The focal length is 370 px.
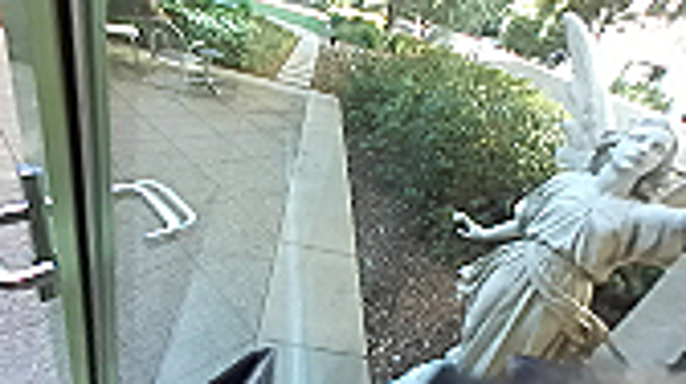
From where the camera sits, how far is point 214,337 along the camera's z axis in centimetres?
118.4

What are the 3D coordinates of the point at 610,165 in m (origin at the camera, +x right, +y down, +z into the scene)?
(0.696, -0.069, 0.953)

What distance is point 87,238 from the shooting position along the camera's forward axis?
19.07 inches

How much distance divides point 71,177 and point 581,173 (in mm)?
1187

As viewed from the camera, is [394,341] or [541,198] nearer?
[541,198]

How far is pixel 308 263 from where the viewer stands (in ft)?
5.733

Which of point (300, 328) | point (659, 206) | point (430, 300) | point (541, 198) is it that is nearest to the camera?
point (659, 206)

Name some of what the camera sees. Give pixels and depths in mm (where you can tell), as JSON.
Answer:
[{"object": "metal chair", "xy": [189, 63]}, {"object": "winged statue", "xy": [561, 255], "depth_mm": 967}, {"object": "bush", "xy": [438, 145]}, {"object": "pale kerb", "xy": [316, 226]}]

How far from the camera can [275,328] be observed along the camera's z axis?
4.831ft

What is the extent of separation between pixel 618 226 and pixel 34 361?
5.857 feet

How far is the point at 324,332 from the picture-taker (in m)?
1.577

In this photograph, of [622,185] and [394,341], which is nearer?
[622,185]

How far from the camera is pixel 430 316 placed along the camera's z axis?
69.63 inches

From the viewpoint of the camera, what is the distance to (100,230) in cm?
49.5

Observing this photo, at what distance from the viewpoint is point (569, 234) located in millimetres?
950

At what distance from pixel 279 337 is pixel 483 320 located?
0.782 m

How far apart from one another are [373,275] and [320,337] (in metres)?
0.403

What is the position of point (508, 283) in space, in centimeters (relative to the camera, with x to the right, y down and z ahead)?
(48.2, 26.6, 106.5)
